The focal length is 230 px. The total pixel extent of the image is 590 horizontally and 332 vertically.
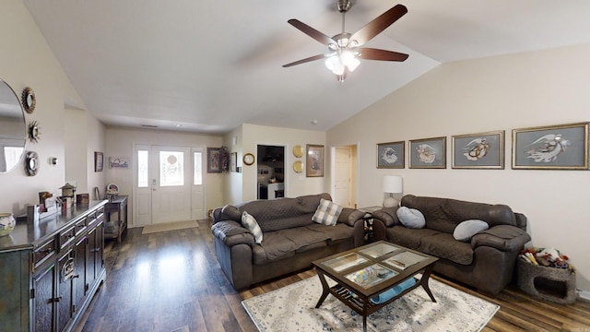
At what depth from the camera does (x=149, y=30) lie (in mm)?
2377

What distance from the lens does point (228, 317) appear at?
217 cm

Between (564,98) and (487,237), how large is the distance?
1.91 m

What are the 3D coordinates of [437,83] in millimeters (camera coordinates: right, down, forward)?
(2418, -1401, 3832)

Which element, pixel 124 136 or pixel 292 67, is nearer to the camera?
pixel 292 67

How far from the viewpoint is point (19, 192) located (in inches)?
78.0

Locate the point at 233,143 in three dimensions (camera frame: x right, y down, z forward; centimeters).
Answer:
(-152, -56, 561)

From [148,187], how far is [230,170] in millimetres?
1940

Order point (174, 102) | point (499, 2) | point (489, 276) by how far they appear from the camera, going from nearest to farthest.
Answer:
point (499, 2)
point (489, 276)
point (174, 102)

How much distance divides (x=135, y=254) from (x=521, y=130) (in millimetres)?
5881

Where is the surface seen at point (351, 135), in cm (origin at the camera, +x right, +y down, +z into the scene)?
(137, -75, 546)

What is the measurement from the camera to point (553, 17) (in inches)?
83.6

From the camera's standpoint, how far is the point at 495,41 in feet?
8.83

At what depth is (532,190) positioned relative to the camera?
2.89 m

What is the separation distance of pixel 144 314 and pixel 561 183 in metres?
4.83

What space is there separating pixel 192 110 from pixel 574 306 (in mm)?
5650

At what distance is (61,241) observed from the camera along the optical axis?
1.70 m

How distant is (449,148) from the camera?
3.74 m

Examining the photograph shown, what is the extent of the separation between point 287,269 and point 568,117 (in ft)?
12.5

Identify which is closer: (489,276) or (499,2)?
(499,2)

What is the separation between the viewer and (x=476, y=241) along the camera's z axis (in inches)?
103

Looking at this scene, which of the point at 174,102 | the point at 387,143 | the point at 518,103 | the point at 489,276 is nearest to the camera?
the point at 489,276
